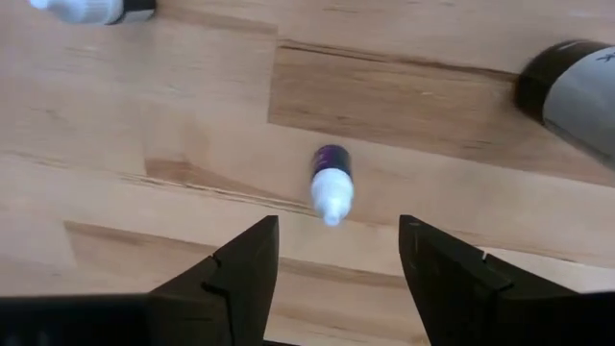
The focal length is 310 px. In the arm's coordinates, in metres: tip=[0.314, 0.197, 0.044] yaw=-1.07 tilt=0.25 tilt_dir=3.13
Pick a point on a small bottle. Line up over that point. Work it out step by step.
Small bottle: pixel (332, 178)
Going straight down, the gripper lands at: (342, 197)
Gap right in the picture ≈ -0.005 m
Gap up in the picture ≈ 0.004 m
Picture right, in the arm's axes = (cos(yaw), sin(yaw)) = (cos(-1.07), sin(-1.07)) = (0.480, -0.877)
Picture up, in the arm's axes = (-sin(yaw), cos(yaw)) = (0.877, 0.480)
Move = gap right · picture right + gap up · picture up = -0.005 · (0.480, -0.877) + 0.004 · (0.877, 0.480) = (0.001, 0.006) m
Target = tip + move = (0.314, 0.197) + (0.001, 0.006) = (0.315, 0.203) m
Distance to move = √(0.001² + 0.006²) = 0.006 m
Lined up already (within 0.02 m)? 0.006 < 0.02, so yes
